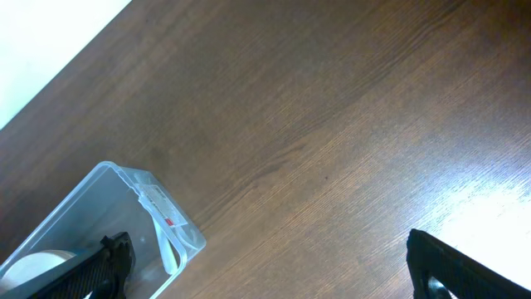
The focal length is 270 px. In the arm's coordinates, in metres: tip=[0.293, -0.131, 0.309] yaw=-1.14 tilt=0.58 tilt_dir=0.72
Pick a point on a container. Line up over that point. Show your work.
Container: pixel (119, 202)
Going straight down, the gripper lands at: (303, 197)
Offset right in the picture ≈ -0.315 m
Offset up in the picture ≈ -0.013 m
Picture right, in the arm's axes = (cos(yaw), sin(yaw)) = (cos(-1.14), sin(-1.14)) = (0.418, -0.909)
Picture up, in the arm's axes = (-sin(yaw), cos(yaw)) = (0.909, 0.418)
Move = offset right · picture right + offset up · picture up = -0.315 · (0.418, -0.909) + (-0.013) · (0.909, 0.418) = (-0.143, 0.281) m
New position = tip + move = (0.293, -0.131) + (-0.143, 0.281) = (0.150, 0.150) m
Length of the move = √((-0.143)² + 0.281²) = 0.315 m
Lined up to begin with (within 0.02 m)? 0.315 ≥ 0.02, so no
